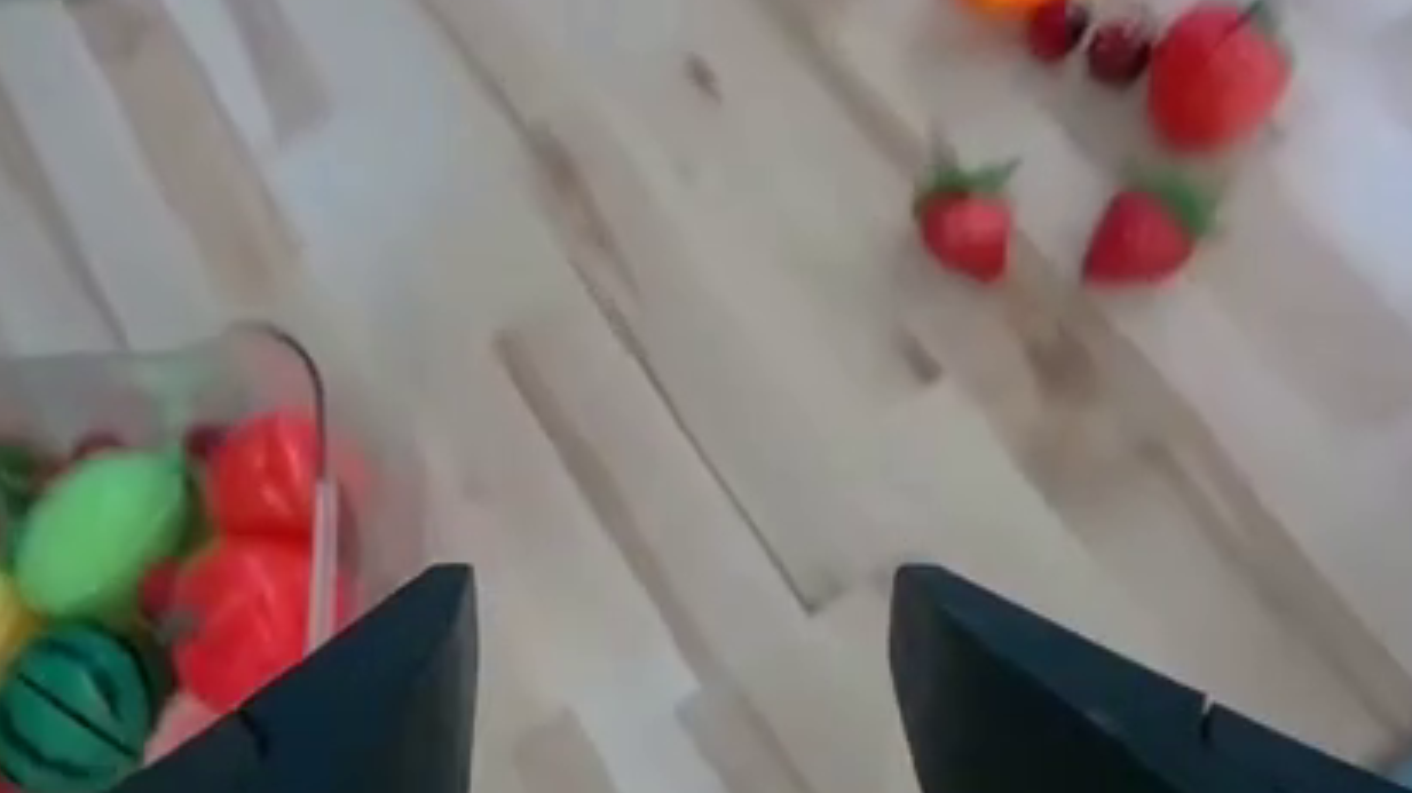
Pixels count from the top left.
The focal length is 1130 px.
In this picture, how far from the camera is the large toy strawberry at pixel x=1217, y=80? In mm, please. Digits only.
367
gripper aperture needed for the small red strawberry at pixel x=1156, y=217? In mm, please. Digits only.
38
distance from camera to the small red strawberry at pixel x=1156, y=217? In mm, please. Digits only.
372
